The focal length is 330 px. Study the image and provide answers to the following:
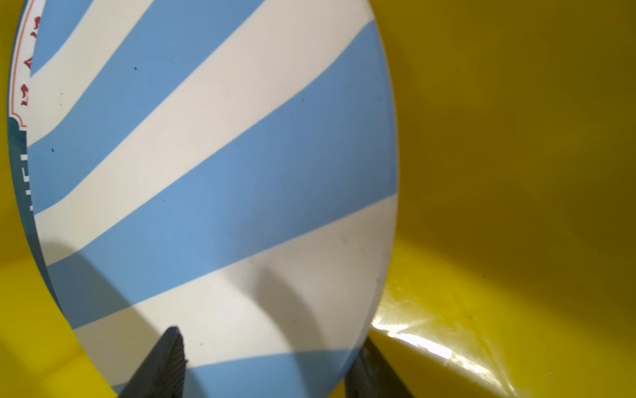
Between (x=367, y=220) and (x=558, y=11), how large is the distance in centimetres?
8.5

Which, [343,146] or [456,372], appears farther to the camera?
[456,372]

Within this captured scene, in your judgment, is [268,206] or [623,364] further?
[623,364]

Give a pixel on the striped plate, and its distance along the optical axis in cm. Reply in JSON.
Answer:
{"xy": [209, 157], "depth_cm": 10.4}

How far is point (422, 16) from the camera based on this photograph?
0.376ft

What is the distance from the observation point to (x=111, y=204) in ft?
0.44

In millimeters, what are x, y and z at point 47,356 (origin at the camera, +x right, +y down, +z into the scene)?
(-138, 75, 153)

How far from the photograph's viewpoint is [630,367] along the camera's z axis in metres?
0.12

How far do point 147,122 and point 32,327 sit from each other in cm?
13.9

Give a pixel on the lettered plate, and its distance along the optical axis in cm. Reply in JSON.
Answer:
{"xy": [21, 87], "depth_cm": 15.0}

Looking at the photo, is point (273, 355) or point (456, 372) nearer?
point (273, 355)

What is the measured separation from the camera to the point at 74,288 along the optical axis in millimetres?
154

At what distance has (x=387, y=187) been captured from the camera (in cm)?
7.9

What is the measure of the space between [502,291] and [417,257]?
0.03 meters

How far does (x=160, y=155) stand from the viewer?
116 millimetres

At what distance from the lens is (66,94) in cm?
13.9

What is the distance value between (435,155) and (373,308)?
0.202 feet

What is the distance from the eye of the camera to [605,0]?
100 mm

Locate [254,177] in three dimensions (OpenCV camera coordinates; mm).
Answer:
(-20, -6, 97)
